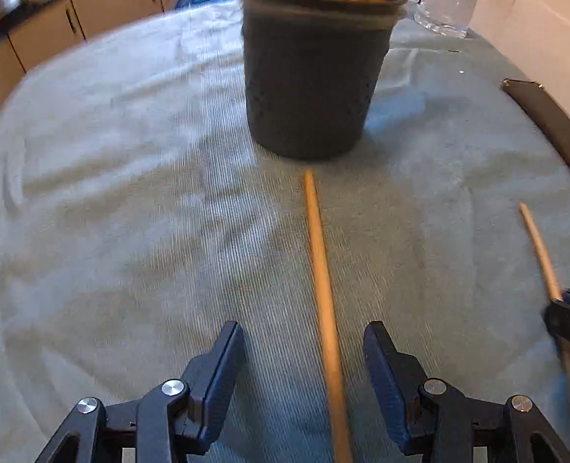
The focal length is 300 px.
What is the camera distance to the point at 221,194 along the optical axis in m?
0.162

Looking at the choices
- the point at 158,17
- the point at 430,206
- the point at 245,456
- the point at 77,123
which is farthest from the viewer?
the point at 158,17

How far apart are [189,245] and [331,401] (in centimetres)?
9.9

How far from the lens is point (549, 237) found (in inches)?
5.82

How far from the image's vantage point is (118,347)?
0.121 metres

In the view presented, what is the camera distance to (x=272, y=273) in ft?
0.458

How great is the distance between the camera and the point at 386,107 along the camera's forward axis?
0.203 m

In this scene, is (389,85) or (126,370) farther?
(389,85)

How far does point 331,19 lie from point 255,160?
9.5cm

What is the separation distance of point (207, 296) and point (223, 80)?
0.580ft

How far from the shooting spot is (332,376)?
0.114 m

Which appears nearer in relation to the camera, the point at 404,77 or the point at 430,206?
the point at 430,206

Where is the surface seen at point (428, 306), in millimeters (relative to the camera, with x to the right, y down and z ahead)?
(68, 35, 130)

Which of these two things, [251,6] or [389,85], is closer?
[251,6]

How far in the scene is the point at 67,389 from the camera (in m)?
0.108

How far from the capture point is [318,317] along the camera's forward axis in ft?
0.423

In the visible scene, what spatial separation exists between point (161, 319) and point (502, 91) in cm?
36.1

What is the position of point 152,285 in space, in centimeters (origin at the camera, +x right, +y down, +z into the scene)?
(-6.5, 2.5, 13.7)

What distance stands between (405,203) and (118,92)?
0.839ft

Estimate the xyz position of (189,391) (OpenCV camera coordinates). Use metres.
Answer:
(-0.028, 0.046, 0.076)

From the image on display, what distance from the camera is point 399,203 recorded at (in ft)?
0.524

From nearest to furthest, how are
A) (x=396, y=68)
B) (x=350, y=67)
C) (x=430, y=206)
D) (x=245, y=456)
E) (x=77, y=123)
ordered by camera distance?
(x=245, y=456) → (x=350, y=67) → (x=430, y=206) → (x=77, y=123) → (x=396, y=68)

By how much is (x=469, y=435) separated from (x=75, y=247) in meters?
0.199
